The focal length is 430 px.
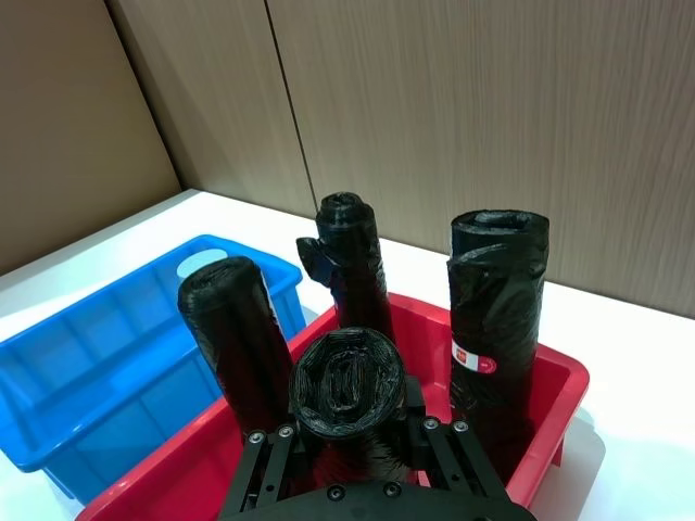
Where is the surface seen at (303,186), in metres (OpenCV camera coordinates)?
(-0.061, -0.108, 0.616)

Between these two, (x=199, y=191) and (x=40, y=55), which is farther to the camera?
(x=199, y=191)

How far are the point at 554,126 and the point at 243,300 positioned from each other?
0.29 m

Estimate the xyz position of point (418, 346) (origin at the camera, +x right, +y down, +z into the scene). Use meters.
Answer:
(0.055, 0.065, 0.324)

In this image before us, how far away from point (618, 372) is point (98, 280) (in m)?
0.63

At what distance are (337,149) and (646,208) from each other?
1.088 ft

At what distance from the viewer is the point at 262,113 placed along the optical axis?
59.5 cm

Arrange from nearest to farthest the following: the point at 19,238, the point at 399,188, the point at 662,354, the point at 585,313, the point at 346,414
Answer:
the point at 346,414 < the point at 662,354 < the point at 585,313 < the point at 399,188 < the point at 19,238

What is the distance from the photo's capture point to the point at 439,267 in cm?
48.0

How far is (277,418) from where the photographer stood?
24.3 centimetres

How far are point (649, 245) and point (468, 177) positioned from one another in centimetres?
16.5

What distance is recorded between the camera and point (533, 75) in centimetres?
33.7

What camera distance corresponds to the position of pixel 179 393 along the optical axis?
1.063 feet

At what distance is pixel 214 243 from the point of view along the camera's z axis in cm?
46.8

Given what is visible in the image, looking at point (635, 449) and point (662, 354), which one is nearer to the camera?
point (635, 449)

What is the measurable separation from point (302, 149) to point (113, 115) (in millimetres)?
411

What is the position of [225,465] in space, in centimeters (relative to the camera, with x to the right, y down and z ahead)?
(-7.9, 13.4, 27.8)

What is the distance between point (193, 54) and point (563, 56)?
52.5cm

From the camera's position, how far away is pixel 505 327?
213 mm

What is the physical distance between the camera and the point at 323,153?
1.810 feet

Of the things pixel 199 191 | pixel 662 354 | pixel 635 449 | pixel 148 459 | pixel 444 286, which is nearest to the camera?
pixel 148 459

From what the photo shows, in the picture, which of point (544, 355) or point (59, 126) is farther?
point (59, 126)

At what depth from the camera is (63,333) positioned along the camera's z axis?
1.330ft
